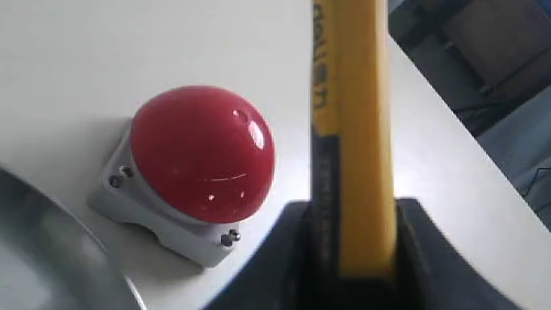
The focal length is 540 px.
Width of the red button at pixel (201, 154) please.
~0.085 m
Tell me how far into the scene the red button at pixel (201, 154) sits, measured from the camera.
~0.285 m
